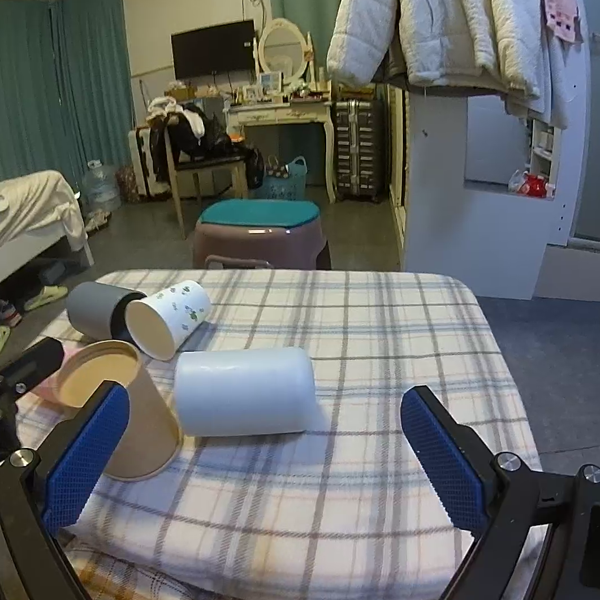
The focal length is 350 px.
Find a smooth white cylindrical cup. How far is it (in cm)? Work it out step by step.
Position in the image: (236, 391)
Endpoints: (173, 395), (314, 389)
Size in the image = sqrt((314 - 173)^2 + (395 - 389)^2) = 141 px
Real size: about 10.3 cm
Distance from the camera = focal length * real size / size in the image = 350 * 10.3 / 141 = 25.6 cm
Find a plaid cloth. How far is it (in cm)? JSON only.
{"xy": [330, 524], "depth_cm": 19.8}
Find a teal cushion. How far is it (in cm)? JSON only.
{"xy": [239, 212], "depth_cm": 90.0}
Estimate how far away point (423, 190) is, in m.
1.10
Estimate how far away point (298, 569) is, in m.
0.17
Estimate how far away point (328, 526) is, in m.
0.20
